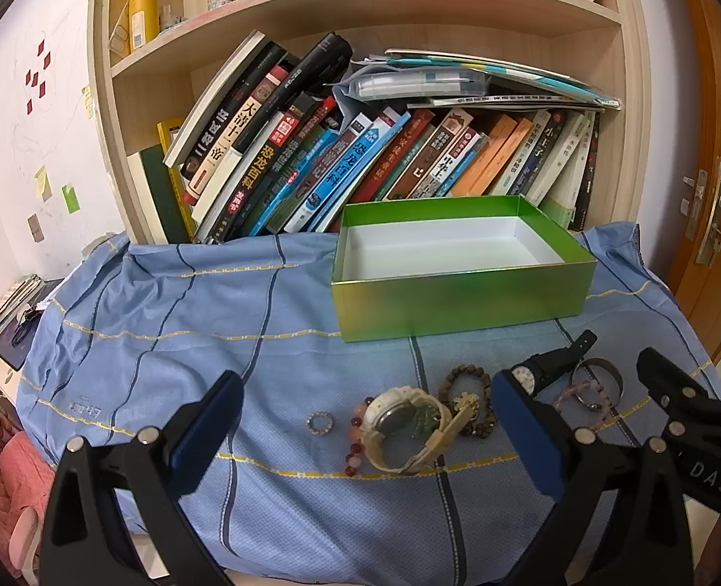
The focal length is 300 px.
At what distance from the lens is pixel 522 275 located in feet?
0.835

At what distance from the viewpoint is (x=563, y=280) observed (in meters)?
0.258

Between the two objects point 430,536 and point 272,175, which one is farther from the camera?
point 272,175

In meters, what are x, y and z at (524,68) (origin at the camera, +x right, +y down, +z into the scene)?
(0.198, -0.272, 0.249)

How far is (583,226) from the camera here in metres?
0.437

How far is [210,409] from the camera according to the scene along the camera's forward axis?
0.082 meters

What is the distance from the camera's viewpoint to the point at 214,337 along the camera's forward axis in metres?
0.333

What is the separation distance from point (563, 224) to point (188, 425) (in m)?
0.559

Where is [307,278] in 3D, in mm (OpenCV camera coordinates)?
(-71, -19, 403)

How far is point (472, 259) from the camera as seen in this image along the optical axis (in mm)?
411

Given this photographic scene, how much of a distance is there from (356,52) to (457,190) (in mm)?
330

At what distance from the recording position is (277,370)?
0.938 feet

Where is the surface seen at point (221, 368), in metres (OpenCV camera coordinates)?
(-0.145, 0.079, 0.285)

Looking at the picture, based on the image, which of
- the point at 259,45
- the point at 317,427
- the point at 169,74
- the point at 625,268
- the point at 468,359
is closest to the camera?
the point at 317,427

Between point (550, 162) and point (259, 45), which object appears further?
point (550, 162)

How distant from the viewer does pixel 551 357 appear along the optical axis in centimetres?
21.9

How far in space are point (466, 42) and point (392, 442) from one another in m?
0.645

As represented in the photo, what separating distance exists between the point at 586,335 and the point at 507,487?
0.173 m

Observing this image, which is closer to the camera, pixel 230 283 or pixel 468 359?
pixel 468 359

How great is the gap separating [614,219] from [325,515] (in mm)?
538

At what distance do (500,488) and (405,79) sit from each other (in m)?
0.425

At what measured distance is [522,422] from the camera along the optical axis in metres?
0.079

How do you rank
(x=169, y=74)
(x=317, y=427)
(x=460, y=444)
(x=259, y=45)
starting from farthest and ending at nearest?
(x=169, y=74), (x=259, y=45), (x=317, y=427), (x=460, y=444)
